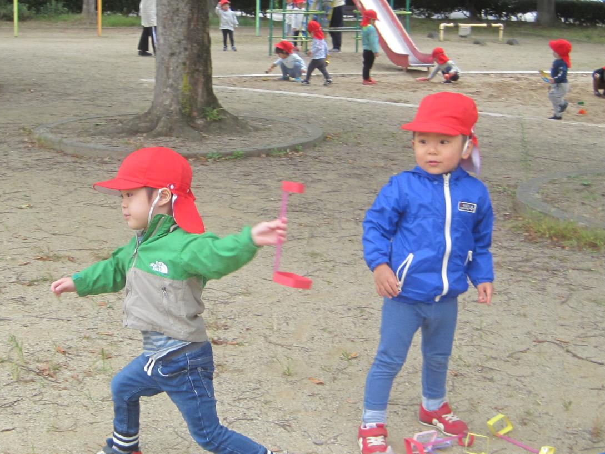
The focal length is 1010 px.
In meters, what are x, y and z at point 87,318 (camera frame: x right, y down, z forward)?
(-1.18, 0.50, 5.48)

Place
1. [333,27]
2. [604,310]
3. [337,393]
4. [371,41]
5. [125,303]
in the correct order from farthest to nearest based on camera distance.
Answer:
[333,27] > [371,41] > [604,310] > [337,393] > [125,303]

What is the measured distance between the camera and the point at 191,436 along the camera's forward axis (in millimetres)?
4052

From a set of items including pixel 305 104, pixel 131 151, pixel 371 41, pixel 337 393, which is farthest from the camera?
pixel 371 41

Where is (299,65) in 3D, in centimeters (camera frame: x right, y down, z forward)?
(-5, -274, 1708)

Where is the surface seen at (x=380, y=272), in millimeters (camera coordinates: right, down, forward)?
(301, 173, 3929)

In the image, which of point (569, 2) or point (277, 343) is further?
point (569, 2)

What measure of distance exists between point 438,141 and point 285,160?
579 cm

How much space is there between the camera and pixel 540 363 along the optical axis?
17.0 feet

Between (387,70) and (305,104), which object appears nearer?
(305,104)

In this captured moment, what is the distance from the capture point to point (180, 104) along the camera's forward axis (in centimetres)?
1023

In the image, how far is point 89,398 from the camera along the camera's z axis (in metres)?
4.52

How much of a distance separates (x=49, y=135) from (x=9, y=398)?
6077mm

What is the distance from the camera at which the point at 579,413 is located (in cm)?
462

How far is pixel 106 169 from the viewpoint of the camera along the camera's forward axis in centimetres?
914

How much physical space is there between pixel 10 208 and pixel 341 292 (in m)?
2.99

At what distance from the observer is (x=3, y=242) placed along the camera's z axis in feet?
22.3

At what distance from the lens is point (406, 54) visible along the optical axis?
20.2m

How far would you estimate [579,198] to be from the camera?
811 cm

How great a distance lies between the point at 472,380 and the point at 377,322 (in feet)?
2.88

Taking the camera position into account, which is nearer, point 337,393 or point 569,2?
point 337,393

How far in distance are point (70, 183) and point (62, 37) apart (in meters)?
19.7

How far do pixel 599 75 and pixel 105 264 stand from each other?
45.7ft
